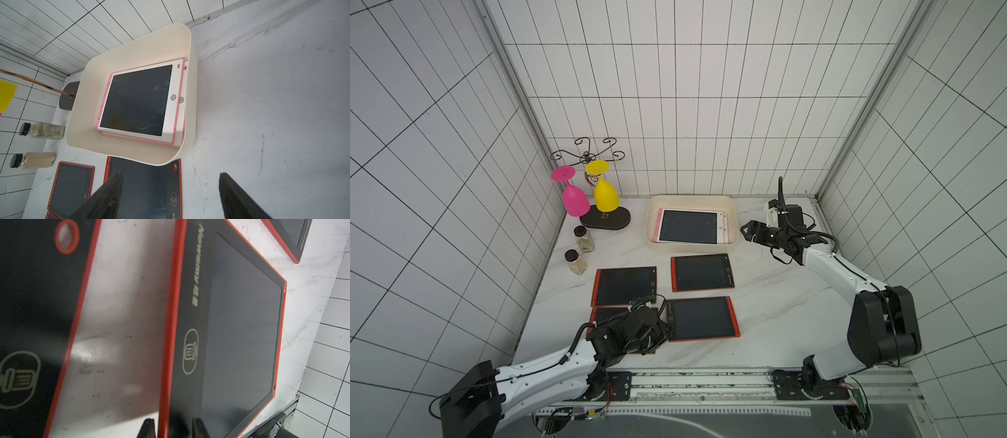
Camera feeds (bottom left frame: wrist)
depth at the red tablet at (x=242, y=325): 15.8 centimeters
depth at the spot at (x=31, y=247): 5.9 centimeters
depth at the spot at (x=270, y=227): 17.6 centimeters
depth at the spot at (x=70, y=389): 8.7 centimeters
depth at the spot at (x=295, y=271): 27.4 centimeters
